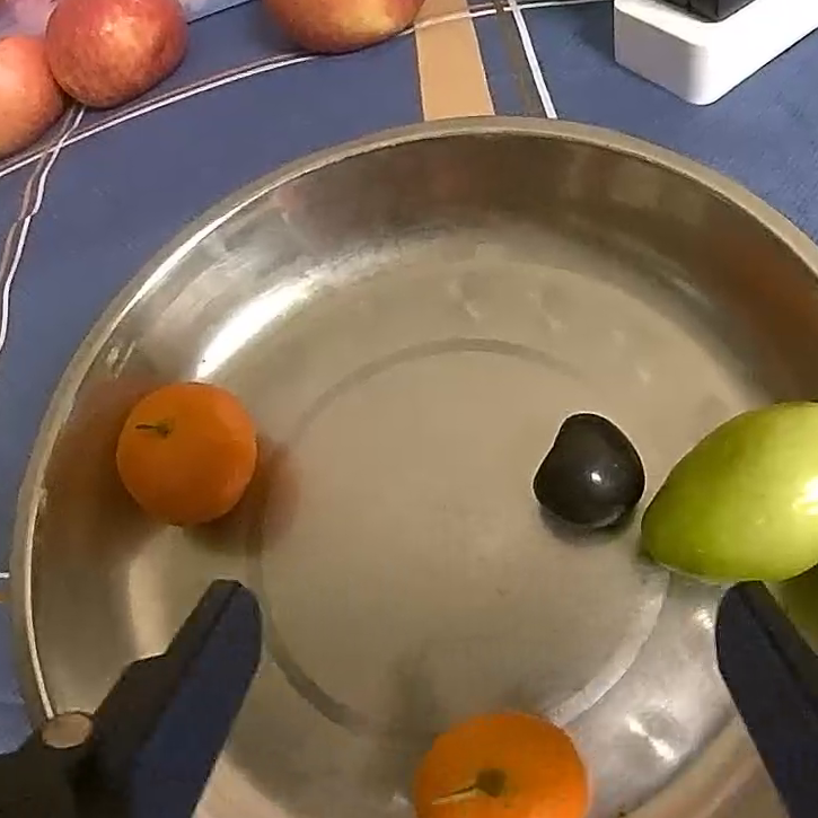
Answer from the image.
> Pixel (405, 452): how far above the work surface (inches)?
0.0
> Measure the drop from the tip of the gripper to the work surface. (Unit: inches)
1.4
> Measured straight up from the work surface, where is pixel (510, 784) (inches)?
1.1
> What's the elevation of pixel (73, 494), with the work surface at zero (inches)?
0.8
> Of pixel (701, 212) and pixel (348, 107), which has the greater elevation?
pixel (701, 212)
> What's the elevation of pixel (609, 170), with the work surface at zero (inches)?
1.0
